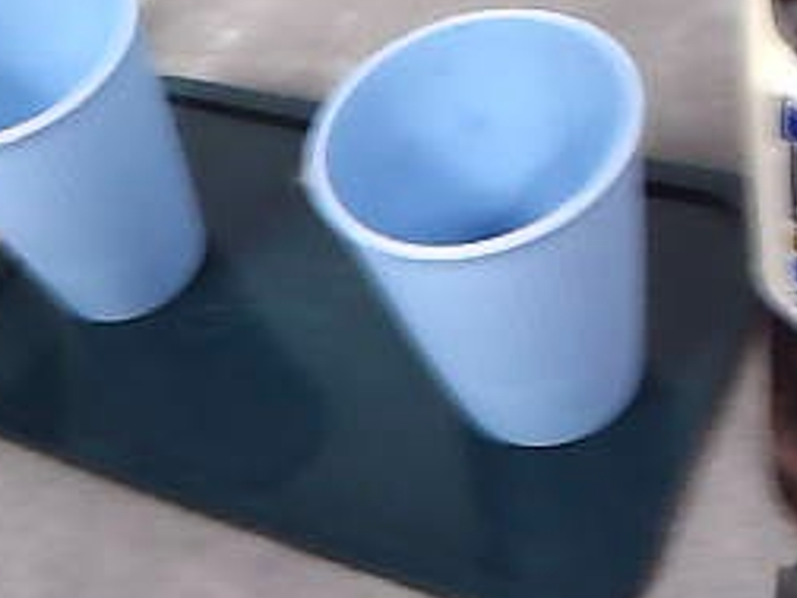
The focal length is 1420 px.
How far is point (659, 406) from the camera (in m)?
0.411
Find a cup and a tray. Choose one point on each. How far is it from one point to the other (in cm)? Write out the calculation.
Cup: at (479, 153), depth ≈ 40.8 cm
Tray: at (267, 403), depth ≈ 45.3 cm
Offset across the image ≈ 9.7 cm
Depth offset = 45.3 - 40.8 = 4.5 cm
Distance = √(offset across the image² + depth offset²) = √(9.7² + 4.5²) = 10.7 cm
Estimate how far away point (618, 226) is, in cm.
34.9
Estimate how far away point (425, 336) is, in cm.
38.2
